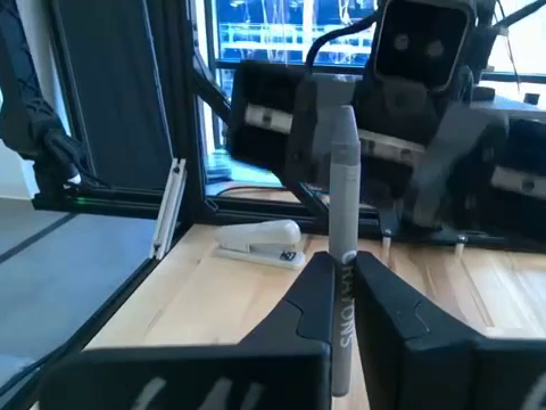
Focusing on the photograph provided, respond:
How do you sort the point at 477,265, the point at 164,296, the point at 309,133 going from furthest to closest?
the point at 477,265 > the point at 164,296 > the point at 309,133

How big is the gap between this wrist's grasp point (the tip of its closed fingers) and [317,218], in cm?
46.2

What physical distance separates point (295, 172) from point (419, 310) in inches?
5.35

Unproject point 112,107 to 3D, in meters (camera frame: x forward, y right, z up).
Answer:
(2.750, -1.142, 0.696)

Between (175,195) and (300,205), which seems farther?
(300,205)

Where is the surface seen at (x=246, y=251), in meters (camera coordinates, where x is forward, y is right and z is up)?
(0.510, -0.035, -0.063)

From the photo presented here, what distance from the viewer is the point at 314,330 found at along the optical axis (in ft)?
0.203

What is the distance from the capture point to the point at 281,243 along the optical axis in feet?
1.596

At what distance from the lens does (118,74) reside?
2.669 metres

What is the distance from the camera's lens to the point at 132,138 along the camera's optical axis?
2816 mm

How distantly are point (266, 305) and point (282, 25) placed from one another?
10.367 feet

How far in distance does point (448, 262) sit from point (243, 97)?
1.367ft

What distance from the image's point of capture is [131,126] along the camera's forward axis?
2.785 meters

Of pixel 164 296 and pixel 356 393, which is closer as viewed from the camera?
pixel 356 393

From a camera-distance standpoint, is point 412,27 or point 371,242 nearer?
point 412,27

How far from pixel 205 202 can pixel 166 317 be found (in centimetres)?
22.1

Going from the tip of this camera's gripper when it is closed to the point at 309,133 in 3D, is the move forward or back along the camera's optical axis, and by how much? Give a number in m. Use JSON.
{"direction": "forward", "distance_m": 0.086}

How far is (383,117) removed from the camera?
17.4 cm

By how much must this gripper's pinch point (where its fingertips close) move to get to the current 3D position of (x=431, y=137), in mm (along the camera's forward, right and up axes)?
(61, 54, 51)

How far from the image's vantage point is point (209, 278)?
472mm

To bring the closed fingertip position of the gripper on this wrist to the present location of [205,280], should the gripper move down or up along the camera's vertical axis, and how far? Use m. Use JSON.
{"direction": "down", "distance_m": 0.075}

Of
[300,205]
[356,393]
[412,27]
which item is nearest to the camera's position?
[412,27]

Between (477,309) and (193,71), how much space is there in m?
0.467

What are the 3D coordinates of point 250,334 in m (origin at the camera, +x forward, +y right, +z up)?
(0.062, -0.004, -0.022)

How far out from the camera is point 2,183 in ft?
8.284

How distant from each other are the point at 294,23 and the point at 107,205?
2.922 meters

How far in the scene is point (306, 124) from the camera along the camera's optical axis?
19.2 centimetres
